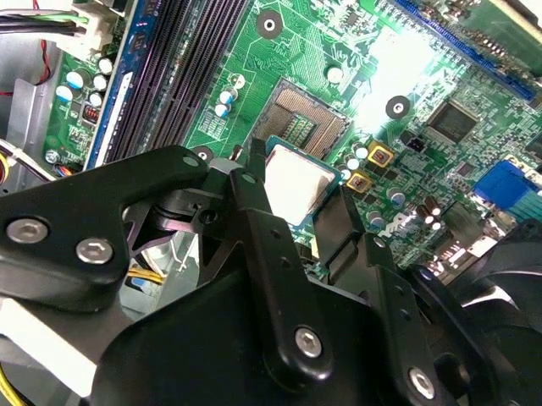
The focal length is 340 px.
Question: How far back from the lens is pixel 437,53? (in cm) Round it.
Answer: 16 cm

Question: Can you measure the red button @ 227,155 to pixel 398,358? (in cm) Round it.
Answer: not in view

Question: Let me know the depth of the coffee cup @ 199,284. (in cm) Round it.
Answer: not visible

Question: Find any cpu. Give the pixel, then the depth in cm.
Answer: 296,181, 15 cm

